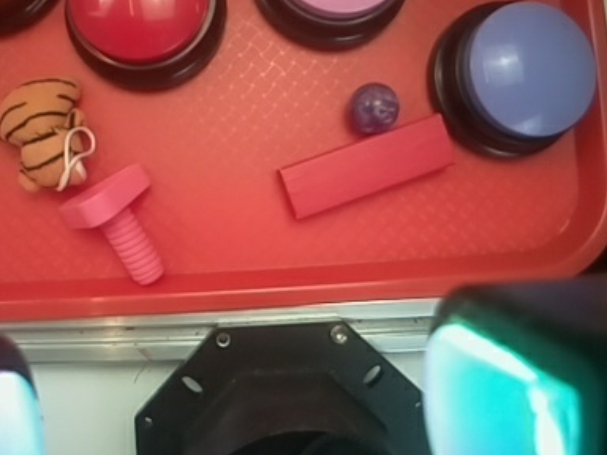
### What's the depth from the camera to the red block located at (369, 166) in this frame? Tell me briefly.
27.8 centimetres or so.

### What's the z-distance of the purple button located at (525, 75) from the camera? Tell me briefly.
The depth is 26.7 centimetres.

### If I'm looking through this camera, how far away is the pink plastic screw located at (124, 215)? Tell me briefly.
Depth: 25.5 centimetres.

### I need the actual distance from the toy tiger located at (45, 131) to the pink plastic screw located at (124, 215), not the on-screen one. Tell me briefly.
Just about 5.6 centimetres.

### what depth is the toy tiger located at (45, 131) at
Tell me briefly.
It's roughly 23.8 centimetres from the lens.

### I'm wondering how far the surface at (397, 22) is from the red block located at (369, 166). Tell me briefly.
Around 8.6 centimetres.

